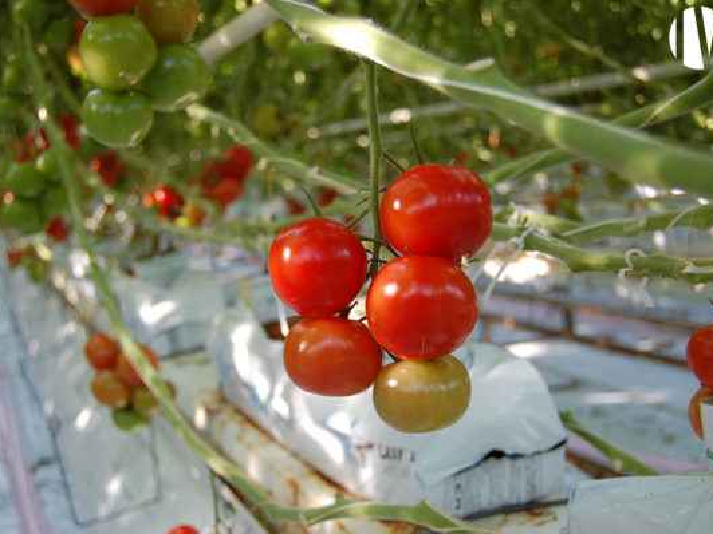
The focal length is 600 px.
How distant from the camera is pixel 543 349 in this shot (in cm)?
343

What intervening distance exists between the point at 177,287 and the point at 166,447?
16.7 inches

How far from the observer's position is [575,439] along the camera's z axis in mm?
1376

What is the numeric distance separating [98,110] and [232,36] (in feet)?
0.56

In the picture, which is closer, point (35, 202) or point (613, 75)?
point (35, 202)

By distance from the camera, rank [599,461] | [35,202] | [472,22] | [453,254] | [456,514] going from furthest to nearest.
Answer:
[472,22] > [599,461] > [35,202] > [456,514] > [453,254]

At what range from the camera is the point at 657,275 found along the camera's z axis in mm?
357

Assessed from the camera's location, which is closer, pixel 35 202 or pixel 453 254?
pixel 453 254

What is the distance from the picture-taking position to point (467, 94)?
215 millimetres

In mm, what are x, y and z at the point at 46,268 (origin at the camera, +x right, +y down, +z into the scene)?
(-1204, 5, 2304)

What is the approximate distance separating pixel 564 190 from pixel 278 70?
1.48 meters

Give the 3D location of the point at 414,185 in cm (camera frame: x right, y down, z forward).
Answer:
(3, -4, 31)

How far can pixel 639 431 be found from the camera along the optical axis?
2.34m

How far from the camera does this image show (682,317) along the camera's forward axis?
3940 millimetres

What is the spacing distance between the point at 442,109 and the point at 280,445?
1.13m

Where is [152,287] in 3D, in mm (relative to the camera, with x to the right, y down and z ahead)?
(-488, 48, 1423)

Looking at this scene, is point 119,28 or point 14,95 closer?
point 119,28

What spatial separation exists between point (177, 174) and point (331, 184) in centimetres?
138

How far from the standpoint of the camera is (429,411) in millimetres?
332

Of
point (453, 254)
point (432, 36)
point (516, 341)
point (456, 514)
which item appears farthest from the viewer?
point (516, 341)

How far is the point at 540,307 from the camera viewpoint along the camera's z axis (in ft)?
15.5

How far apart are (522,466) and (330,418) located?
0.68 ft

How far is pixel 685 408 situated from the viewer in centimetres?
255
